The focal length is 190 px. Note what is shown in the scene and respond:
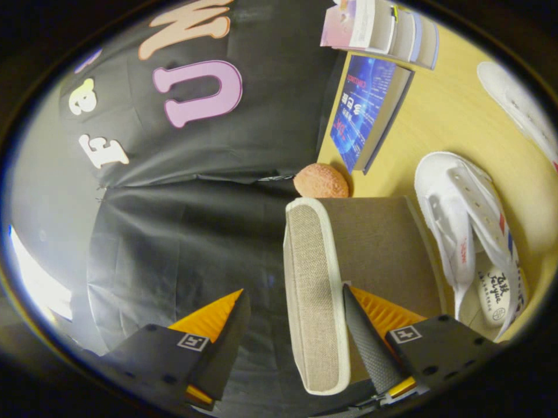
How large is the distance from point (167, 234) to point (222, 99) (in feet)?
2.165

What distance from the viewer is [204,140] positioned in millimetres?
686

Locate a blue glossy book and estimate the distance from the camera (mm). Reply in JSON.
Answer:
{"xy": [364, 111], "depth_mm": 275}

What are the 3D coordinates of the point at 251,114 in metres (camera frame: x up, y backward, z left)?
(0.389, -0.603, 0.106)

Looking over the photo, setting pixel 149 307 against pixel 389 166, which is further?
pixel 149 307

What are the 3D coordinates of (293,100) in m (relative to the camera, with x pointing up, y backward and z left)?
(0.433, -0.556, -0.041)

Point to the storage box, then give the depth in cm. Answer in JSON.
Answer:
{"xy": [366, 261], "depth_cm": 16.5}

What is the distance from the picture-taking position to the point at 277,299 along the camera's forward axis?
0.601 m

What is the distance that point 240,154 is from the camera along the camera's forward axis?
75.5 centimetres

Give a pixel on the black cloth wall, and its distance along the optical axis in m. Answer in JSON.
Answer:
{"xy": [180, 233], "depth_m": 0.738}

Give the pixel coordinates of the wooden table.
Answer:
(453, 116)

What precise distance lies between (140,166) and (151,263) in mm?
532

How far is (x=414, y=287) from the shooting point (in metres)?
0.152

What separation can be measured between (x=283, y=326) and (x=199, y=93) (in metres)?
0.969

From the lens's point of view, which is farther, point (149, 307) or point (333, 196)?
point (149, 307)

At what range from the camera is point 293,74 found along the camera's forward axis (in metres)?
0.459

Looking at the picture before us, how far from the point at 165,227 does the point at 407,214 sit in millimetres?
872

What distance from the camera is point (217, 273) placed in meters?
0.654

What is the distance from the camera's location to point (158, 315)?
21.38 inches

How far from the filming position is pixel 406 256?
0.174m

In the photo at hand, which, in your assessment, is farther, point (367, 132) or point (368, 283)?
point (367, 132)
